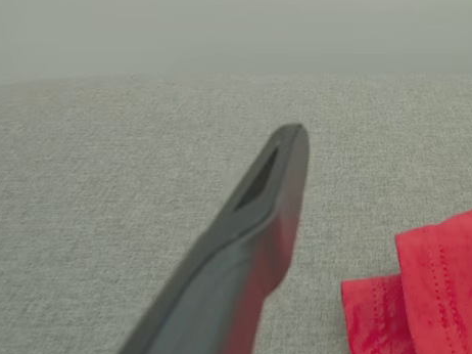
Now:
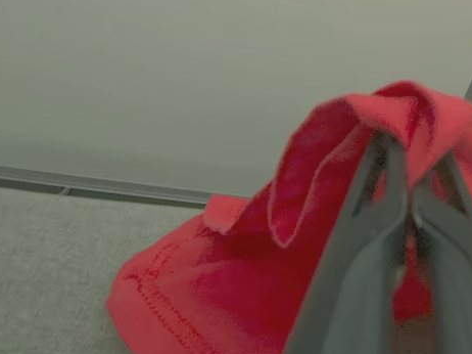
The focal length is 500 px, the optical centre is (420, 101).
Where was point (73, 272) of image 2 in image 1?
[338, 82]
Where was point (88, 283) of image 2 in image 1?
[346, 84]
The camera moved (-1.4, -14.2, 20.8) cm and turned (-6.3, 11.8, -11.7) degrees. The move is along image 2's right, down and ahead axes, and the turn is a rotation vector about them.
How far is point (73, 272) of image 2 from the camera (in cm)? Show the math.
Same point in image 1: (338, 82)
Lens distortion: too large to triangulate
Depth by eye ≈ 17.5 cm
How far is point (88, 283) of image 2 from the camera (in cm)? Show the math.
Same point in image 1: (346, 84)
Lens distortion: too large to triangulate
Depth by eye ≈ 17.3 cm
